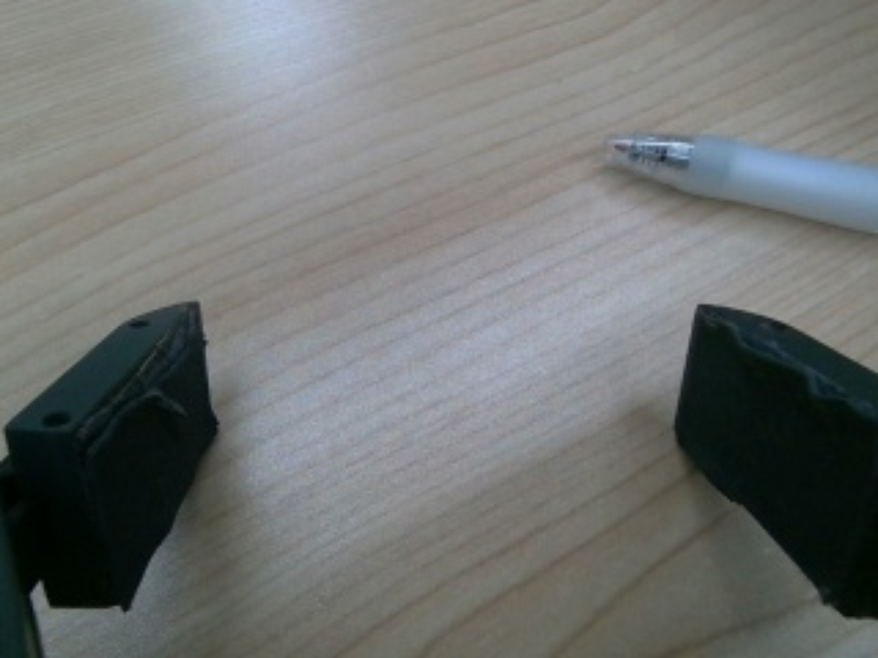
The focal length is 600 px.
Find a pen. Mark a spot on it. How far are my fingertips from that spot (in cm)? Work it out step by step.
Where the fingertips would meet: pixel (437, 339), depth ≈ 11.2 cm
Pen: pixel (862, 198), depth ≈ 11.3 cm
Forward = object depth − fingertip depth = 11.3 − 11.2 = 0.1 cm
Right of the fingertips ≈ 8.1 cm
Down from the fingertips ≈ -2.7 cm
Total distance = √(forward² + right² + down²) = √(0.1² + 8.1² + (-2.7)²) = 8.5 cm
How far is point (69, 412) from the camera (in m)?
0.060
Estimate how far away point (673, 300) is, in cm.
11.2
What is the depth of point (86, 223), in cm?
12.1
